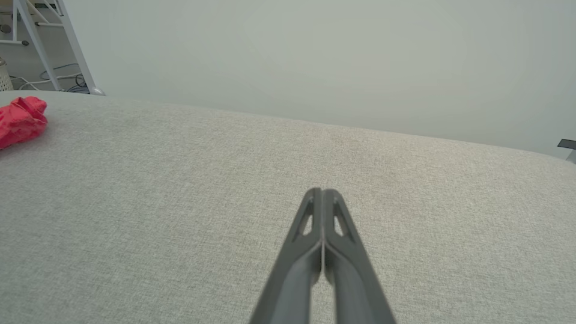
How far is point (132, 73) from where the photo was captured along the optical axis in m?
0.77

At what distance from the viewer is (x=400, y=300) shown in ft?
0.72

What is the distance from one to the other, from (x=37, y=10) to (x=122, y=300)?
125.29 inches

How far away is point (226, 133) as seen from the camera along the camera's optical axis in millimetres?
417

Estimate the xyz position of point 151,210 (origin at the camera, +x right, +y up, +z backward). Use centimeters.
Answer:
(-13.0, -4.7, -29.2)

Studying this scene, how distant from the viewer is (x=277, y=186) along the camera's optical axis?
1.059 feet

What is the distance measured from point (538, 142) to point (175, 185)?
2.356 feet

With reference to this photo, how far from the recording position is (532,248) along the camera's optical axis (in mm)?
259

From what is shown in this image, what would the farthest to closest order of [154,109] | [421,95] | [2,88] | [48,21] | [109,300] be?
[48,21], [2,88], [421,95], [154,109], [109,300]

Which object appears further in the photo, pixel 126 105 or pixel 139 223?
pixel 126 105

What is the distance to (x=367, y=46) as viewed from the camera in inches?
22.73

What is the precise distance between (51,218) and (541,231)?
48.1 cm

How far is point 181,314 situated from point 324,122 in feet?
1.81

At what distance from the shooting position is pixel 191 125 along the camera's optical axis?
0.43 meters

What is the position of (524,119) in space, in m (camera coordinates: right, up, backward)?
(0.493, 0.089, -0.573)

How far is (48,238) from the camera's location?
0.882 feet

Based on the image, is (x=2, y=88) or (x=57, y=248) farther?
(x=2, y=88)

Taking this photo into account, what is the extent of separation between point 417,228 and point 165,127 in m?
0.35

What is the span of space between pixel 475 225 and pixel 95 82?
924 mm

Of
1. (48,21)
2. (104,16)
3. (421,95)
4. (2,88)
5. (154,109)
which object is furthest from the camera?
(48,21)

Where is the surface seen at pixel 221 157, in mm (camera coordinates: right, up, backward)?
(-80, 5, -365)

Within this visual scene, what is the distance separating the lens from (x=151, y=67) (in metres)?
0.74

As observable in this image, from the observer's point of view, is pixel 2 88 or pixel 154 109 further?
pixel 2 88
